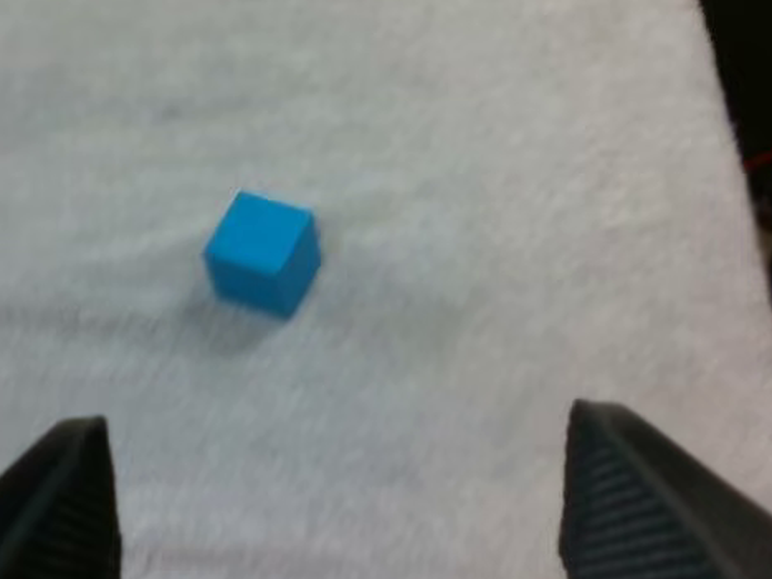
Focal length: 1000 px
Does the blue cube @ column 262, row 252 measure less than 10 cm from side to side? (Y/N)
Y
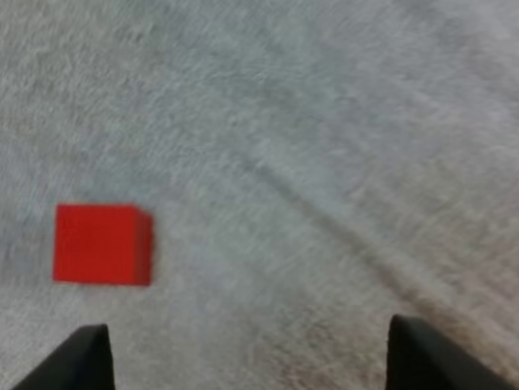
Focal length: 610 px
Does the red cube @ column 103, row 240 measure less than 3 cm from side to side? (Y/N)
N
